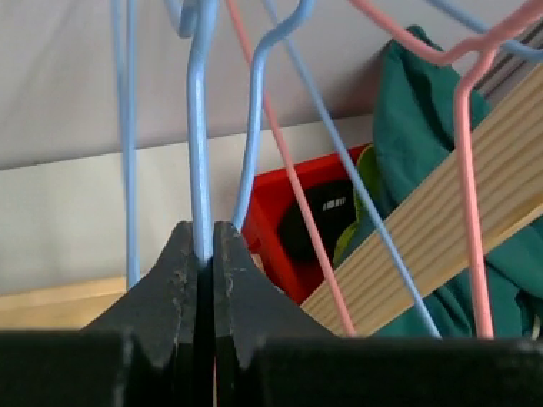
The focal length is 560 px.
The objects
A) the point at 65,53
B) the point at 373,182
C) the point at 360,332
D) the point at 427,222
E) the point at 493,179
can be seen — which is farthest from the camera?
the point at 373,182

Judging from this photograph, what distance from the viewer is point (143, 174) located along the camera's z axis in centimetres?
66.2

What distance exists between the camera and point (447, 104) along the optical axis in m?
0.654

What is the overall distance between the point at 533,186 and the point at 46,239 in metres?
0.485

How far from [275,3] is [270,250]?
0.813 ft

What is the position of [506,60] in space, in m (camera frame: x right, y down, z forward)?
(0.337, -0.208, 0.835)

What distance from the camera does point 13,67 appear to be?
18.61 inches

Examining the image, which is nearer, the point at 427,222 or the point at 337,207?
the point at 427,222

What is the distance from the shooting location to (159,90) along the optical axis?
0.589m

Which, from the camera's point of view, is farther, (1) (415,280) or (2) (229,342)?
(1) (415,280)

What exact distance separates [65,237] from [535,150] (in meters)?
0.482

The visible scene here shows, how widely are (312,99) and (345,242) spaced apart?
19.5cm

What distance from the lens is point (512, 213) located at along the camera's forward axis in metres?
0.268

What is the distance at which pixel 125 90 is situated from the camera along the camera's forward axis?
55.3 centimetres

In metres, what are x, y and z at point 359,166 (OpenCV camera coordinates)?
(0.101, -0.046, 0.678)

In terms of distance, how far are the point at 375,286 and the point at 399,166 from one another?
254mm

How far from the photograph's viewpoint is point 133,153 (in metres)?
0.644

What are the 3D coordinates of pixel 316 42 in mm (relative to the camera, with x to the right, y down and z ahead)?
(49, -182, 626)

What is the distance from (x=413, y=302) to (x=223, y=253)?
25.8cm

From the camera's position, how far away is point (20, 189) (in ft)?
1.960

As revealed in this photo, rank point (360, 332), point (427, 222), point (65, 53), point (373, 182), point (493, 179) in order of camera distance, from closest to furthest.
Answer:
point (493, 179) < point (427, 222) < point (360, 332) < point (65, 53) < point (373, 182)

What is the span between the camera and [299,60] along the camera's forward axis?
0.611 m
